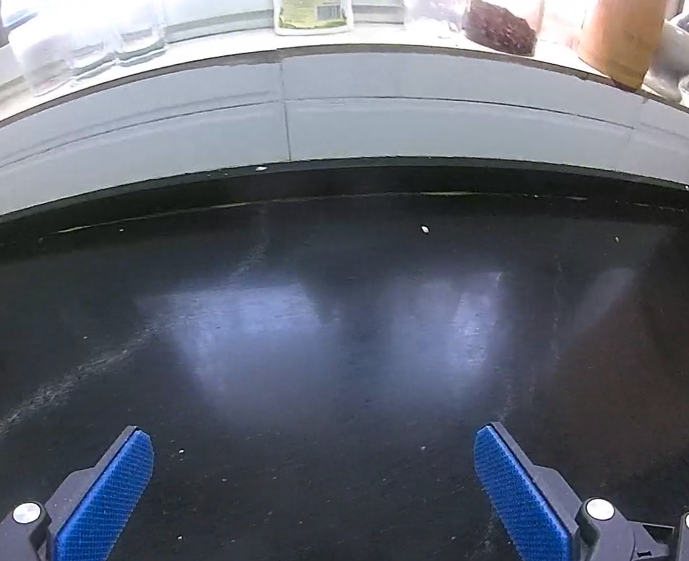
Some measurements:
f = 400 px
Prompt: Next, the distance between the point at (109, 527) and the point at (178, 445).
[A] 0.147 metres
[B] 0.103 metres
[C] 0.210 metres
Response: C

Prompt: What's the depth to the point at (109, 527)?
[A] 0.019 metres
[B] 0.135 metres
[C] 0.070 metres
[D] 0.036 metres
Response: C

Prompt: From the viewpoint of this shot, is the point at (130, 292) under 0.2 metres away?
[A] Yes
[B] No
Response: B

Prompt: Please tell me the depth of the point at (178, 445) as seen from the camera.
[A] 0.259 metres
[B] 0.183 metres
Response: A

